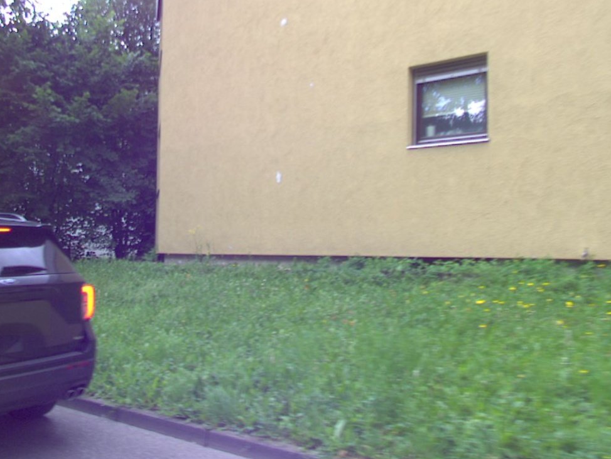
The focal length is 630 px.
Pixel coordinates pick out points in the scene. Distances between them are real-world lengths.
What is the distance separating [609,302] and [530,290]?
0.72m

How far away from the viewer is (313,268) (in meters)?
9.09

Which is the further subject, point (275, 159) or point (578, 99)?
point (275, 159)

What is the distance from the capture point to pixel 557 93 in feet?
26.9

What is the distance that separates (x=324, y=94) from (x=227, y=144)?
6.59 ft

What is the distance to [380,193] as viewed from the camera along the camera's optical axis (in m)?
9.32

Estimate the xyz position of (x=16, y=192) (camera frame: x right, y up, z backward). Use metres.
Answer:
(-6.45, 0.82, -13.18)

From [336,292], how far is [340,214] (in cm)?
167

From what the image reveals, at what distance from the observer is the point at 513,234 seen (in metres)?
8.39

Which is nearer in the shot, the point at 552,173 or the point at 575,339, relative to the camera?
the point at 575,339

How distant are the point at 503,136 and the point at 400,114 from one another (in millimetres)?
1426

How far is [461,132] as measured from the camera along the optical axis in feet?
29.5

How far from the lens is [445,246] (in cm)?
882

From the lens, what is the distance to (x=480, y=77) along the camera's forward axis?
9024 millimetres

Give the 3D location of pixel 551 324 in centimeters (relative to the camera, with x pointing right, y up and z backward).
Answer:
(217, -83, -613)

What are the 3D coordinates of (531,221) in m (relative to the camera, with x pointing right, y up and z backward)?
(2.71, 0.10, -8.27)

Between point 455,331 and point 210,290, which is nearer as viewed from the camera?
point 455,331

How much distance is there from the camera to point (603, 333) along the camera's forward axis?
5827mm

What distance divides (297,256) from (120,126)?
22.6ft

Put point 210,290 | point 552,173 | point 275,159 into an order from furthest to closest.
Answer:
point 275,159 > point 552,173 > point 210,290

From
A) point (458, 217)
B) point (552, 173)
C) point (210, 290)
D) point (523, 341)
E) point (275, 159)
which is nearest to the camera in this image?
point (523, 341)

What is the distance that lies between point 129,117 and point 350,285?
357 inches

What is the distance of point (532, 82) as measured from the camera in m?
8.29
